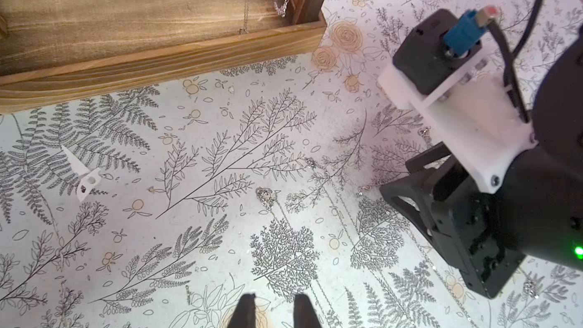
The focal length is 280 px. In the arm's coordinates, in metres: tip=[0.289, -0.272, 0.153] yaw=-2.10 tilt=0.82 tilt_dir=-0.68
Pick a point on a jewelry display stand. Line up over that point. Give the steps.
Jewelry display stand: pixel (134, 59)
Where the gripper would land: (253, 273)
Offset right in the image ≈ -0.102 m
Offset up in the image ≈ 0.153 m
Image right, in the arm's axes = (cos(yaw), sin(yaw)) = (cos(-2.10), sin(-2.10)) = (-0.505, -0.863)
Image up, in the arm's axes = (-sin(yaw), cos(yaw)) = (0.863, -0.505)
Move = offset right * image right + offset up * image up = -0.102 * (-0.505, -0.863) + 0.153 * (0.863, -0.505) = (0.184, 0.011) m
New position = tip + move = (0.289, -0.272) + (0.184, 0.011) = (0.473, -0.261) m
Length of the move = sqrt(0.184^2 + 0.011^2) = 0.184 m
Already lined up (within 0.02 m)? 0.184 >= 0.02, so no
